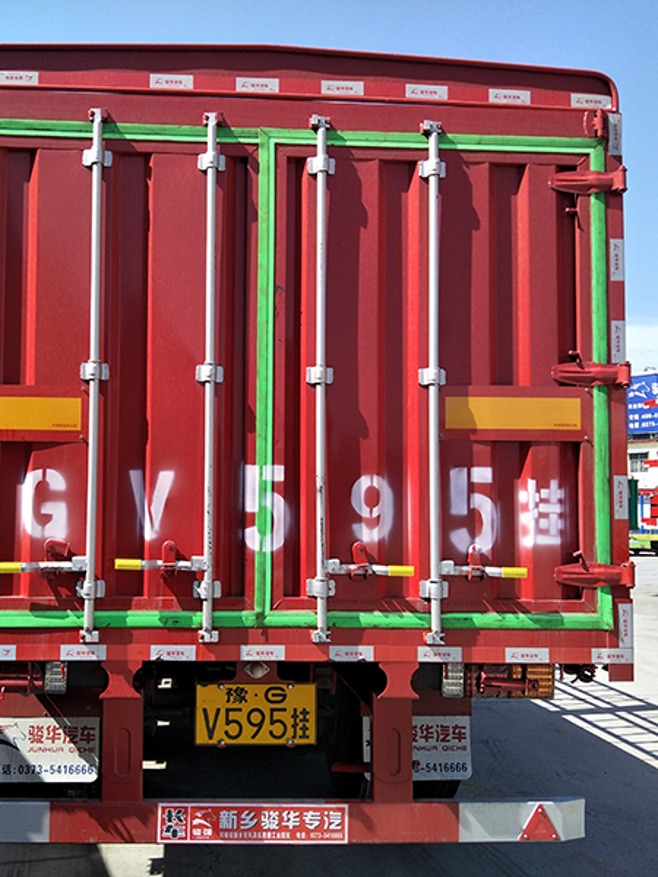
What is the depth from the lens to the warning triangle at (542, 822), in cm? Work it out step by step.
Edges: (519, 837), (560, 837)
Physical span across the view ≈ 14.6 cm
Span in pixels = 560 − 519 = 41 px
Focal length ≈ 810 px
Distance from the camera = focal length × physical span / span in pixels = 810 × 14.6 / 41 = 288.4 cm
